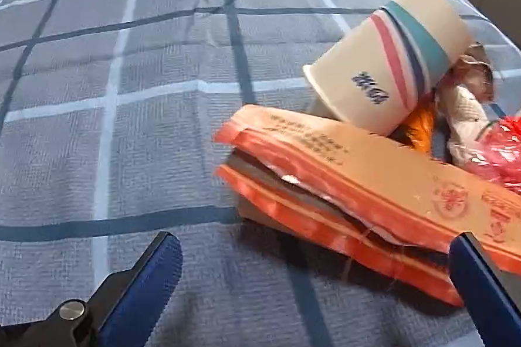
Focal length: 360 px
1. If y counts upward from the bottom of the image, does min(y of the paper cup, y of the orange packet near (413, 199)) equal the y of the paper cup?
no
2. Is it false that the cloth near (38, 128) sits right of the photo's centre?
yes
